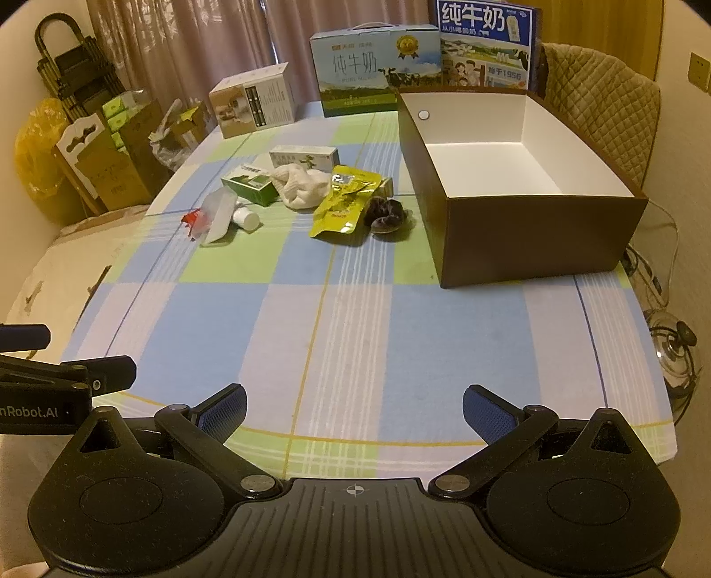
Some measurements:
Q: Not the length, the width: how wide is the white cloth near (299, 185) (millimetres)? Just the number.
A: 67
